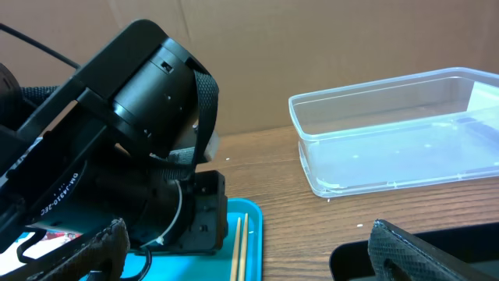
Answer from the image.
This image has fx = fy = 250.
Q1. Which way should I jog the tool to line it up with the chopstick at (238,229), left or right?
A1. left

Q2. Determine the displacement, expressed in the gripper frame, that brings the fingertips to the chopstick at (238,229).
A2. left: 1.4 cm, down: 18.4 cm, forward: 19.0 cm

